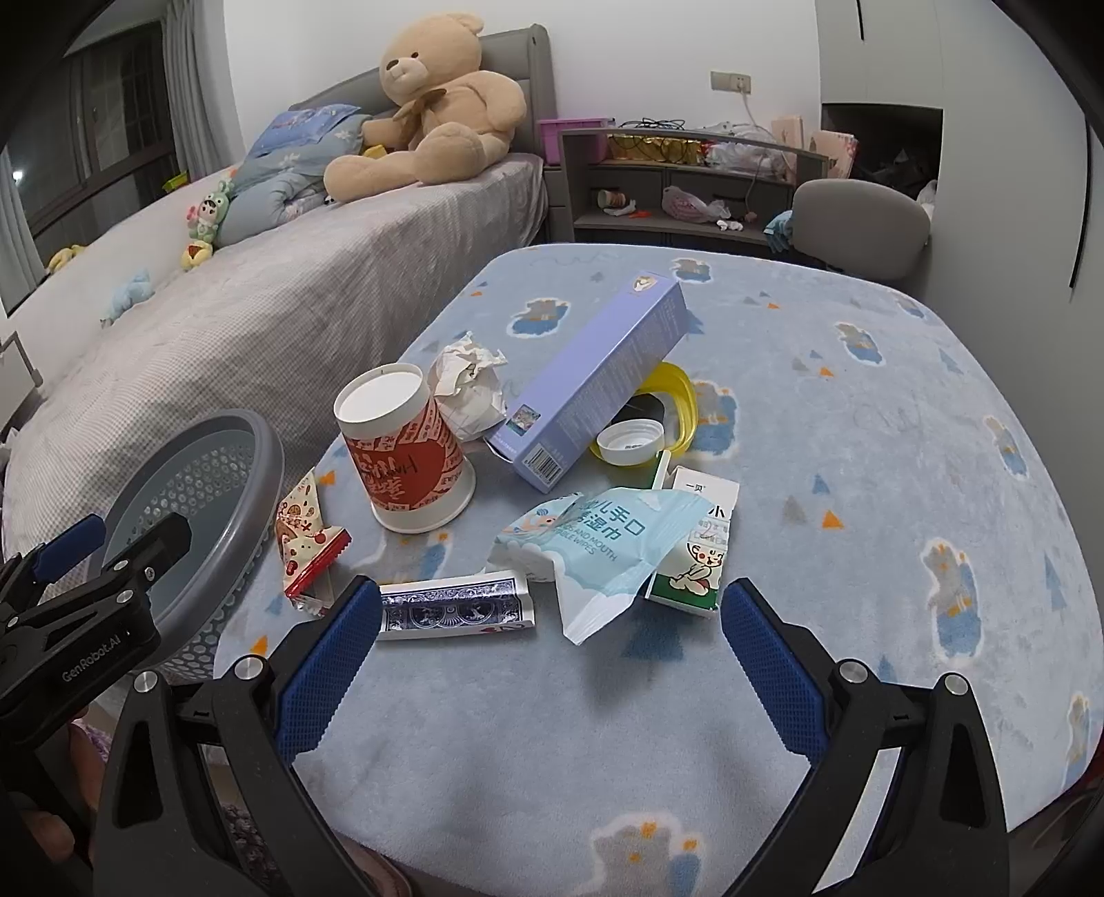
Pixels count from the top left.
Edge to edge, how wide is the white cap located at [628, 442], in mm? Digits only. 39
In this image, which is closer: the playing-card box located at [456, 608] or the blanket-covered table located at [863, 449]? playing-card box
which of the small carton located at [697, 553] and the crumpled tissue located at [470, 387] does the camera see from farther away crumpled tissue
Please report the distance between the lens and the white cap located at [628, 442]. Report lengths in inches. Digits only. 9.6
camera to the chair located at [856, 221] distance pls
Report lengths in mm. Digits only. 615
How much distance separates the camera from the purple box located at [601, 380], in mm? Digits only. 236
